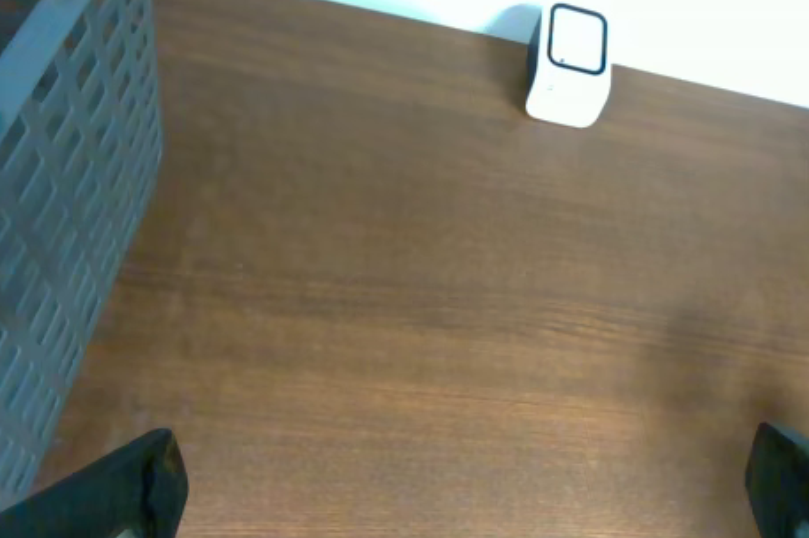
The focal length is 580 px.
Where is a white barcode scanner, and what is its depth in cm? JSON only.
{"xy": [569, 61], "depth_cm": 65.5}
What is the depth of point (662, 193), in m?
0.683
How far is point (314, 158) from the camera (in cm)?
57.8
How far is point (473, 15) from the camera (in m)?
0.729
